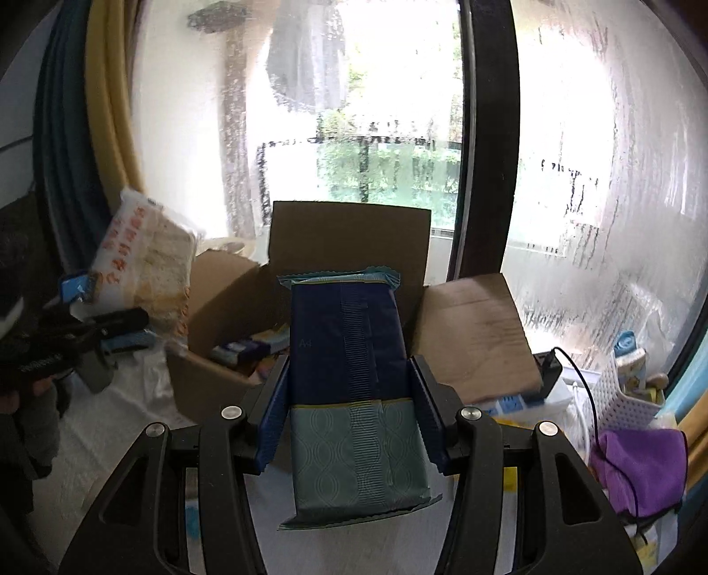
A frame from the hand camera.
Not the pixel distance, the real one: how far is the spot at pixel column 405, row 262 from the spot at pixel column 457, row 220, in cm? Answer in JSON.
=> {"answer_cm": 10.9}
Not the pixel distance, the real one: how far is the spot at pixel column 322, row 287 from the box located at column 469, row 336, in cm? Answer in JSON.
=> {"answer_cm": 18.9}
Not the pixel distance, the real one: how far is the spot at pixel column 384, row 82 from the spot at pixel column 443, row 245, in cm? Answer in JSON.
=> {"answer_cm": 28.3}
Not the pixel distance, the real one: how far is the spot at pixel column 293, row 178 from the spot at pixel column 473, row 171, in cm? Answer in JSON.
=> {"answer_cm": 29.7}
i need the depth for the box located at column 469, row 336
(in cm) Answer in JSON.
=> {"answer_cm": 25.5}
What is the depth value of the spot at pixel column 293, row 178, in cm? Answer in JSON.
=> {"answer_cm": 44.2}
